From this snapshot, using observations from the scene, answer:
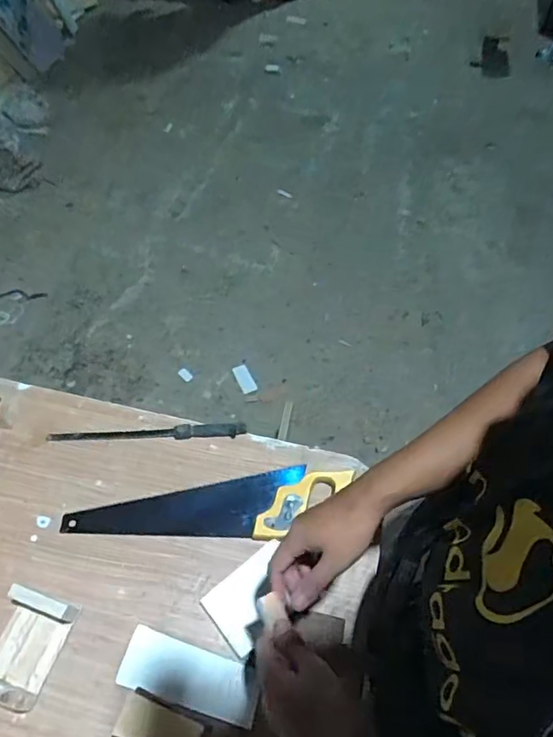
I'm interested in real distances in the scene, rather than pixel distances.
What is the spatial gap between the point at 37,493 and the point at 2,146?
187.8cm

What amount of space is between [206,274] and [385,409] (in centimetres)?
83.9

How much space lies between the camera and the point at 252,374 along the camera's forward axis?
5.763 ft

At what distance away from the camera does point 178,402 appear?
5.631 feet

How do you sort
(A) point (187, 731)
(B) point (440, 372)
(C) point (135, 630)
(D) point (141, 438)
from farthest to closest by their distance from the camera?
(B) point (440, 372), (D) point (141, 438), (C) point (135, 630), (A) point (187, 731)

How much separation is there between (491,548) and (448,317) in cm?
173.1

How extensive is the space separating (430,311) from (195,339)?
2.917 ft

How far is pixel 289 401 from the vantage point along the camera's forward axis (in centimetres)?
170.2

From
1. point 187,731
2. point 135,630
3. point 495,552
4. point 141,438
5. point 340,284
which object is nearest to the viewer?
point 495,552

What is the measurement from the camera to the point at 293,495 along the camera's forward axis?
0.752 metres

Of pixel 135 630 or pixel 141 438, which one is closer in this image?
pixel 135 630

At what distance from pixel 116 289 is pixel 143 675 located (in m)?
1.529

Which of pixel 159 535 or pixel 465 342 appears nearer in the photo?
pixel 159 535

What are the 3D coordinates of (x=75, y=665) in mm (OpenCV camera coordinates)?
(-246, 364, 643)

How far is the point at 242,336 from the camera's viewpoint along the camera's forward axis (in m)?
1.861

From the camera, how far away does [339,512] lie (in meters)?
0.511

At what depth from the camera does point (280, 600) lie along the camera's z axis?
52.2 centimetres

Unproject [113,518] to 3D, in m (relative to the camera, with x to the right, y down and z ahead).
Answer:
(-0.231, 0.213, 0.747)

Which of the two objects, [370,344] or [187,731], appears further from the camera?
[370,344]

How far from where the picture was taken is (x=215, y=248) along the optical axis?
2.089 metres

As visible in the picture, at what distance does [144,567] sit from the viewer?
710 mm

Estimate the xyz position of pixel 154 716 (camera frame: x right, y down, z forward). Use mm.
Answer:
(-138, 396, 599)

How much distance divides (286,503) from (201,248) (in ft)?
4.974
